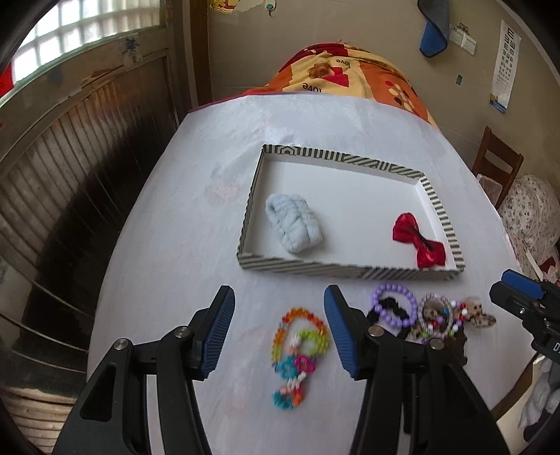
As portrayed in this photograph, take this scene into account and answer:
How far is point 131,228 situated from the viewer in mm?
279

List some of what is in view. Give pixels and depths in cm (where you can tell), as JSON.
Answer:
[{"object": "rainbow bracelet", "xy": [299, 345]}, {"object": "blue scrunchie", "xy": [294, 228], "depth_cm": 25.8}, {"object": "bench", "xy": [168, 280], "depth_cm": 24.0}]

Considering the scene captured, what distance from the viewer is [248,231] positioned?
10.80 inches

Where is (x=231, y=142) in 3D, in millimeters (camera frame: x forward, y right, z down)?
(412, -100, -193)

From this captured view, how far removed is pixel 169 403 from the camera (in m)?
0.041

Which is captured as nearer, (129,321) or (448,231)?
(129,321)

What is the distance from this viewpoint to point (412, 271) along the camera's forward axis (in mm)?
233

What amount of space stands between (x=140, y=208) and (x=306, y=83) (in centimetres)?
49.0

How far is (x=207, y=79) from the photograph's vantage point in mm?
638

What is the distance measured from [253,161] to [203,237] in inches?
7.17

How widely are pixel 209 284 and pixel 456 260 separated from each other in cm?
36.5

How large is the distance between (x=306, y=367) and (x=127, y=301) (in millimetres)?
230

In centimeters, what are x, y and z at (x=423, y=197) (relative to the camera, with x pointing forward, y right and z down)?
(35.8, 28.9, -7.5)

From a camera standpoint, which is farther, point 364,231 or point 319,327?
point 364,231

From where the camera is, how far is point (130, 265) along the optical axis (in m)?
0.244

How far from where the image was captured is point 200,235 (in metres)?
0.283

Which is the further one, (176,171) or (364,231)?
(176,171)

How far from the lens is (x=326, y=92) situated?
468 millimetres
